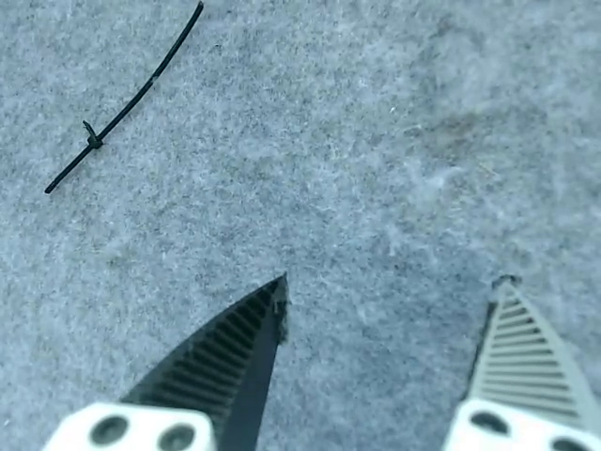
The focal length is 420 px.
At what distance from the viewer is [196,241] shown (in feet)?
0.545

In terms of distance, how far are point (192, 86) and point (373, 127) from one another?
0.261ft

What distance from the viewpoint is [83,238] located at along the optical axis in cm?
18.7

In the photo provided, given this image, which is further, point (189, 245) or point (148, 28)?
point (148, 28)

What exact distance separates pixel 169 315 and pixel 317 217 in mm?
71

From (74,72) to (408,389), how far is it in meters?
0.200

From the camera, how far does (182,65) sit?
0.179m

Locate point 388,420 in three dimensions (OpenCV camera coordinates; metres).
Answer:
(0.027, 0.060, 0.131)

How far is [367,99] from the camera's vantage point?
0.146 meters

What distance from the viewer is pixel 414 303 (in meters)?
0.132

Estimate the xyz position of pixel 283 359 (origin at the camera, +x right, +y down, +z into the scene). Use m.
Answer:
(-0.006, 0.046, 0.146)

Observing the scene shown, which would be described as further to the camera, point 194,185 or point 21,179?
point 21,179

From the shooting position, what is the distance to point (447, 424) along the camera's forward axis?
0.410 ft

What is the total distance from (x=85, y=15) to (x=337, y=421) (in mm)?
212

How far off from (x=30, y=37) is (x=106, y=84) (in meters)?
0.066

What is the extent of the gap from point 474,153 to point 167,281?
121mm

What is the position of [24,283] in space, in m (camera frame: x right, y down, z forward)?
(-0.127, 0.027, 0.197)

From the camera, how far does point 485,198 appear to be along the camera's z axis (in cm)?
12.8

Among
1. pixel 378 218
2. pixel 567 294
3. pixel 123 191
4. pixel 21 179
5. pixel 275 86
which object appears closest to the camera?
pixel 567 294

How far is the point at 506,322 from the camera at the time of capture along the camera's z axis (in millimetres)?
96

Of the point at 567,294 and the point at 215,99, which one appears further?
the point at 215,99

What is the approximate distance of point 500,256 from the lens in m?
0.125

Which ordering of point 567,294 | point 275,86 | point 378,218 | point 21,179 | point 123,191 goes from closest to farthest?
point 567,294, point 378,218, point 275,86, point 123,191, point 21,179
